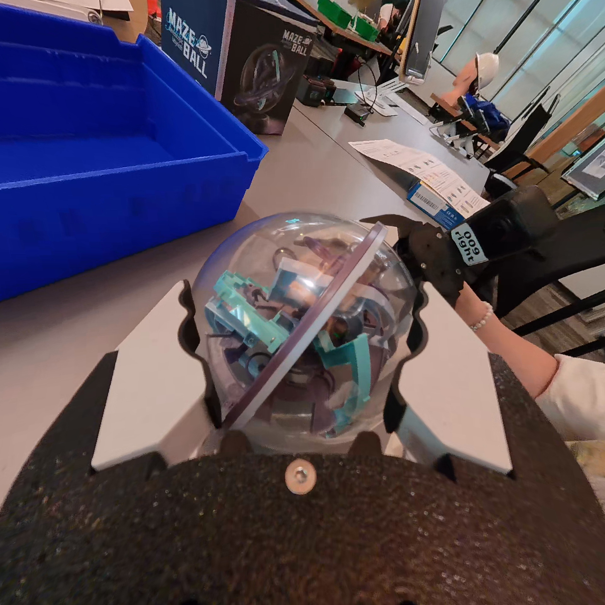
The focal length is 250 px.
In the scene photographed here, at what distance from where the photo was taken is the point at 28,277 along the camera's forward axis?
7.41 inches

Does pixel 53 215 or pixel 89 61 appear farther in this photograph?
pixel 89 61

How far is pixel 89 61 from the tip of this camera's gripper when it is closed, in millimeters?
356

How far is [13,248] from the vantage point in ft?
0.534

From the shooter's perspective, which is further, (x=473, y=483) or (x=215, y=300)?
(x=215, y=300)

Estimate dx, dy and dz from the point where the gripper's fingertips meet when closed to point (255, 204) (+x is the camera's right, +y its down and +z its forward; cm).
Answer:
(-7.1, -13.2, 22.7)

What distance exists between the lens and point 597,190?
1097 millimetres

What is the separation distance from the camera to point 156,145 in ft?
1.160

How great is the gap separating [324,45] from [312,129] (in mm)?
4598

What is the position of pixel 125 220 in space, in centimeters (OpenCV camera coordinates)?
(-14.6, -6.8, 21.0)

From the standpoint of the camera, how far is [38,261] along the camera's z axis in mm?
183

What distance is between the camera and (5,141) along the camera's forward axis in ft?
0.856

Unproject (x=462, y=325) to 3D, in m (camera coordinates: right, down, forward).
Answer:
(0.060, 0.009, 0.096)

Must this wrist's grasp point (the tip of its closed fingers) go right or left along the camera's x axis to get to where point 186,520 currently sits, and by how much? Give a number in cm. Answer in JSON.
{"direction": "left", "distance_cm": 2.0}

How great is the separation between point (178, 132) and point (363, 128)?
71.7 cm

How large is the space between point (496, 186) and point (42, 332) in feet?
5.121

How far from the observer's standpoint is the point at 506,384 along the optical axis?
0.241 feet

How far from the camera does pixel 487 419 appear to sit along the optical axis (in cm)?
6.4

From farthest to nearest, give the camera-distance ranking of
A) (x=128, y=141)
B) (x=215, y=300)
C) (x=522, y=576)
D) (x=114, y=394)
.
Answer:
1. (x=128, y=141)
2. (x=215, y=300)
3. (x=114, y=394)
4. (x=522, y=576)

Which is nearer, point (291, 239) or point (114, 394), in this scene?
point (114, 394)

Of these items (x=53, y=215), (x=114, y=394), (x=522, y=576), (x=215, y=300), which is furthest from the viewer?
(x=53, y=215)

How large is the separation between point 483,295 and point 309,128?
2.839 ft

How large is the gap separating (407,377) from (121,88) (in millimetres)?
443

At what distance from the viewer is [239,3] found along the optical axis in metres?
0.325

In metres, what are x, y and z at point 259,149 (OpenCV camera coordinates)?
(-0.047, -0.166, 0.276)

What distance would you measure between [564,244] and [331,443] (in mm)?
1258

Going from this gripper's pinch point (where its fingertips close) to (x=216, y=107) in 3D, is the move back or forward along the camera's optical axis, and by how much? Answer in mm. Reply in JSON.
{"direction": "forward", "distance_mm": 129}
